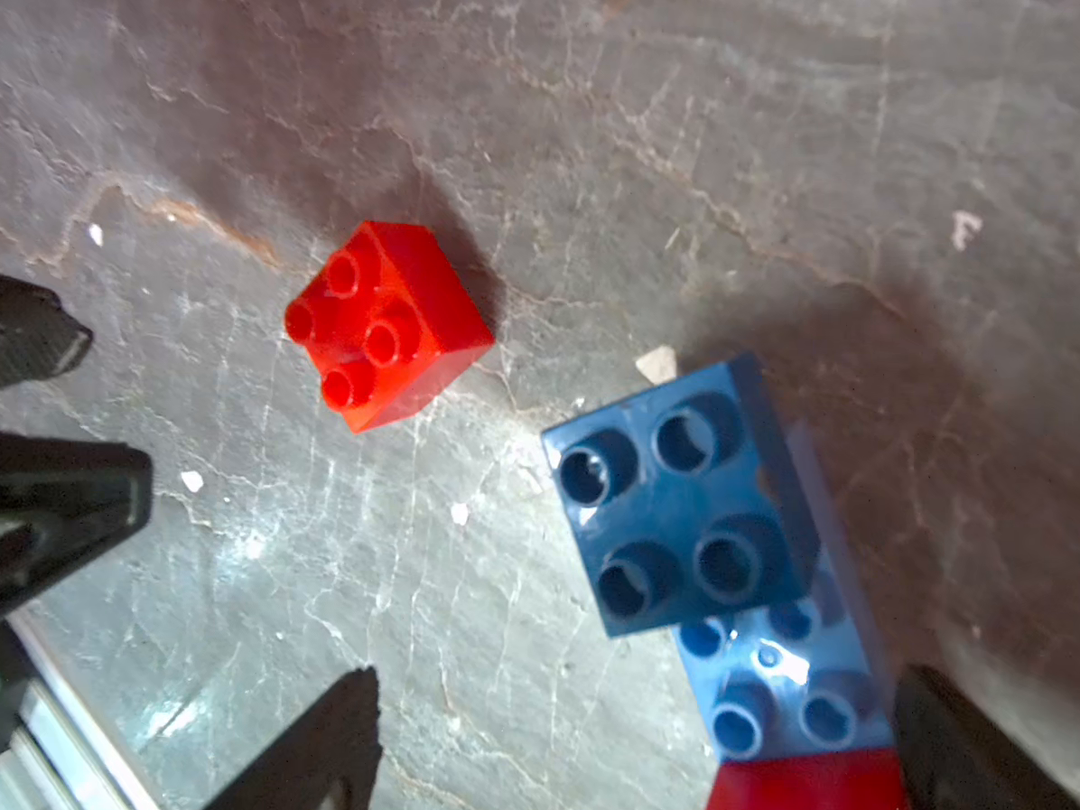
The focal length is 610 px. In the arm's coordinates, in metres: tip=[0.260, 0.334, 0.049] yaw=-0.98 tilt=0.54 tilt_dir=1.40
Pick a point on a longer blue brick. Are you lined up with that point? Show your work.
Longer blue brick: at (791, 682)
Going straight down, the gripper lands at: (702, 606)
Gap right in the picture: about 0.022 m
Gap up in the picture: about 0.003 m
Picture right, in the arm's axes = (cos(yaw), sin(yaw)) = (cos(-0.98), sin(-0.98)) = (0.557, -0.830)
Picture up, in the arm's axes = (-sin(yaw), cos(yaw)) = (0.830, 0.557)
Move = gap right * picture right + gap up * picture up = 0.022 * (0.557, -0.830) + 0.003 * (0.830, 0.557) = (0.015, -0.017) m
Target = tip + move = (0.260, 0.334) + (0.015, -0.017) = (0.275, 0.317) m
Length of the move = sqrt(0.015^2 + (-0.017)^2) = 0.023 m
Lined up (within 0.02 m)? 0.023 >= 0.02, so no
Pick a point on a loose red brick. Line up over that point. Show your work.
Loose red brick: at (387, 325)
Going straight down, the gripper lands at: (702, 606)
Gap right in the picture: about -0.058 m
Gap up in the picture: about 0.055 m
Picture right, in the arm's axes = (cos(yaw), sin(yaw)) = (cos(-0.98), sin(-0.98)) = (0.557, -0.830)
Picture up, in the arm's axes = (-sin(yaw), cos(yaw)) = (0.830, 0.557)
Move = gap right * picture right + gap up * picture up = -0.058 * (0.557, -0.830) + 0.055 * (0.830, 0.557) = (0.013, 0.079) m
Target = tip + move = (0.260, 0.334) + (0.013, 0.079) = (0.273, 0.413) m
Length of the move = sqrt(0.013^2 + 0.079^2) = 0.080 m
Lined up before the move (within 0.02 m)? 0.080 >= 0.02, so no
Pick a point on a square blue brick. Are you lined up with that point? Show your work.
Square blue brick: at (672, 501)
Going straight down, the gripper lands at: (702, 606)
Gap right in the picture: about 0.007 m (measured in the arm's xy plane; from this camera angle, the point appears left of the landing spot)
Gap up in the picture: about 0.034 m
Picture right, in the arm's axes = (cos(yaw), sin(yaw)) = (cos(-0.98), sin(-0.98)) = (0.557, -0.830)
Picture up, in the arm's axes = (-sin(yaw), cos(yaw)) = (0.830, 0.557)
Move = gap right * picture right + gap up * picture up = 0.007 * (0.557, -0.830) + 0.034 * (0.830, 0.557) = (0.032, 0.013) m
Target = tip + move = (0.260, 0.334) + (0.032, 0.013) = (0.292, 0.347) m
Length of the move = sqrt(0.032^2 + 0.013^2) = 0.035 m
Lined up (within 0.02 m)? 0.035 >= 0.02, so no
